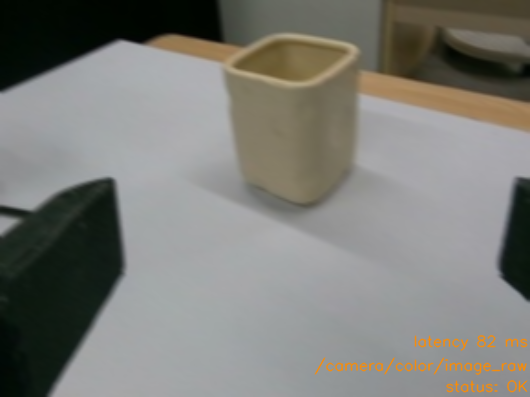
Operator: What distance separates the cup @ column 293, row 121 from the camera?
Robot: 27.3 centimeters
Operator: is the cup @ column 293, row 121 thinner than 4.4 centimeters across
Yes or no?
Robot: No
